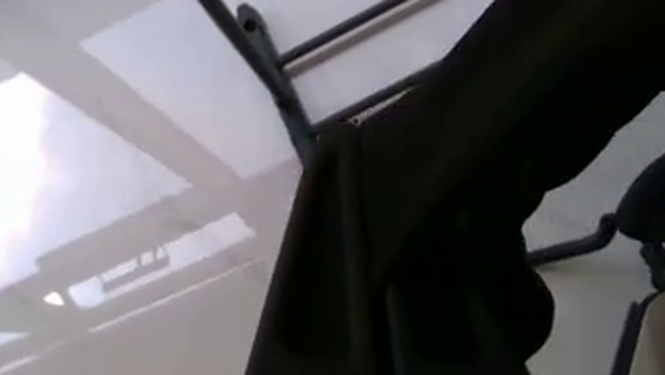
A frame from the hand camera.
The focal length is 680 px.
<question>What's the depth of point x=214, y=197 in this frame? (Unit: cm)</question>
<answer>It's about 90.2 cm away.</answer>
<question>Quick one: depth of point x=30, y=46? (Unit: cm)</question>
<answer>I'd estimate 101.7 cm.</answer>
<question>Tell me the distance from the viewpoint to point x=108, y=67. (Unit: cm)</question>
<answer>Somewhere near 98.4 cm.</answer>
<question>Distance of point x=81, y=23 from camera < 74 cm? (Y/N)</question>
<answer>N</answer>
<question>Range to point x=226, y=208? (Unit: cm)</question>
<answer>It's 89.4 cm away.</answer>
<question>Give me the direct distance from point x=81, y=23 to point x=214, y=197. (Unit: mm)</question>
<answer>approx 367 mm</answer>
